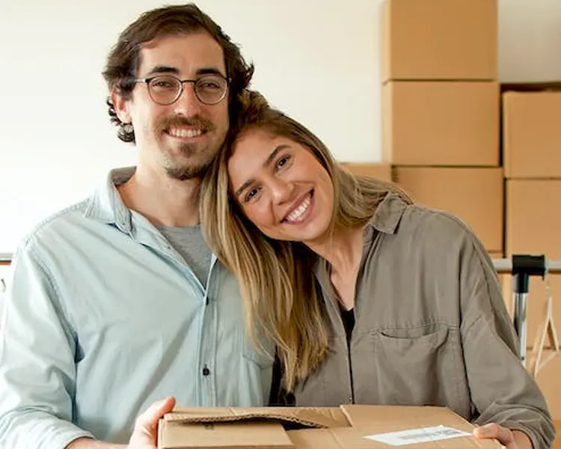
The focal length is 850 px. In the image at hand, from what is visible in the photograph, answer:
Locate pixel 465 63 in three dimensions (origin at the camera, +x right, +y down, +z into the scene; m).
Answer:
(0.79, -0.68, 3.62)

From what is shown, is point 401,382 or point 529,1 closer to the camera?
point 401,382

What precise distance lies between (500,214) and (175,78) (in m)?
2.31

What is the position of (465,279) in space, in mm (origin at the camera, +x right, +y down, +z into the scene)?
(335, 100, 1540)

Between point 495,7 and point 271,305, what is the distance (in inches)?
96.4

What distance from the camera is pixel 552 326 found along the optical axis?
1.92 m

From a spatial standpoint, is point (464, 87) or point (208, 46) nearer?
point (208, 46)

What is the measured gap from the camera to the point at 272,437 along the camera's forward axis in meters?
1.05

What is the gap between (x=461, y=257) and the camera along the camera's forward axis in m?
1.56

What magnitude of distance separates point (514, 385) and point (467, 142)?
7.51ft

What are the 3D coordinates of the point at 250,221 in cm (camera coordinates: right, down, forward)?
(-6, -1, 172)

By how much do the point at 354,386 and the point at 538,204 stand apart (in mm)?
2231

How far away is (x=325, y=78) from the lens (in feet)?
13.2

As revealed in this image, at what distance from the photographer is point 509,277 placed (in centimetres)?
331

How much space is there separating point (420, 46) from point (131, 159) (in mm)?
1421

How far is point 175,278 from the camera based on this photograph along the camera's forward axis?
5.29ft

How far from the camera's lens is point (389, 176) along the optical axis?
3.63 m

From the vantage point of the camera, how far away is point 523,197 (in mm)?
3590

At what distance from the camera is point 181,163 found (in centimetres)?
166

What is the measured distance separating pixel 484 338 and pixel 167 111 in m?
0.73
